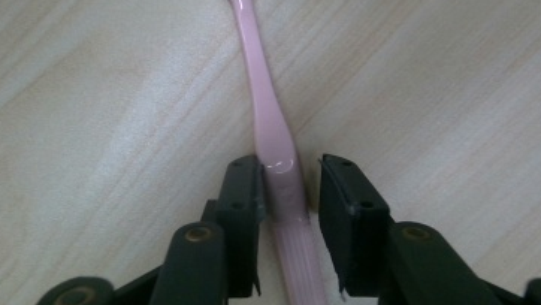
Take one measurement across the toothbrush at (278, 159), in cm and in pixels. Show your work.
Physical size: about 1.0 cm
Opposite edges: (262, 164), (295, 156)
Apparent size = sqrt((295 - 262)^2 + (164 - 156)^2) = 34 px
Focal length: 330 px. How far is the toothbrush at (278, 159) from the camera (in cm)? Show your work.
Depth = focal length * physical size / apparent size = 330 * 1.0 / 34 = 9.7 cm
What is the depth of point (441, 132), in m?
0.111
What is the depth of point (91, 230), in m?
0.109
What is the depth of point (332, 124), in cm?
10.8
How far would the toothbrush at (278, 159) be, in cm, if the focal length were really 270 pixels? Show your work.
Depth = focal length * physical size / apparent size = 270 * 1.0 / 34 = 7.9 cm
